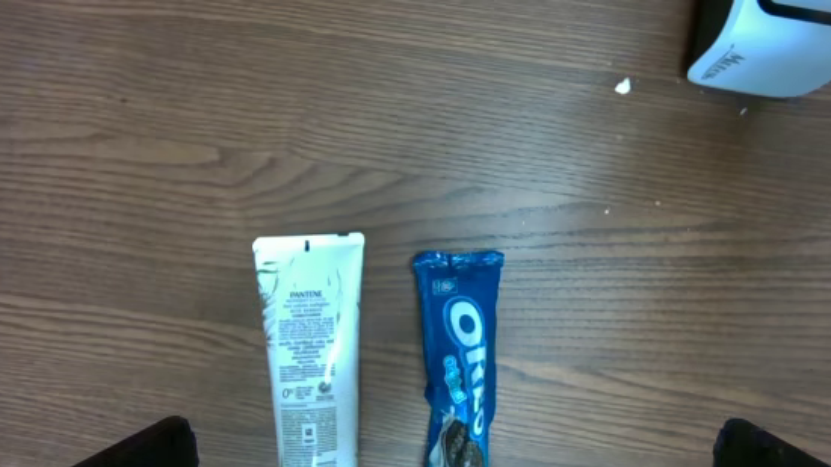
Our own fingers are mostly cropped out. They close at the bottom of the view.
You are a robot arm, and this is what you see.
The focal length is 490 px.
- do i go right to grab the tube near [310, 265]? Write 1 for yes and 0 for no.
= 0
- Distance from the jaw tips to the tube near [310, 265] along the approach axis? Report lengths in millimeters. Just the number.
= 235
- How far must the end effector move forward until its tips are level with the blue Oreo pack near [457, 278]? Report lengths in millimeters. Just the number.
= 223
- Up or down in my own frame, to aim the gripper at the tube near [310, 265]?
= down
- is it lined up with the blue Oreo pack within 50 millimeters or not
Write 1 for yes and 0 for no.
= 0
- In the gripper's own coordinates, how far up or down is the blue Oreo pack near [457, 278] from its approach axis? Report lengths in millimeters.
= down by 75
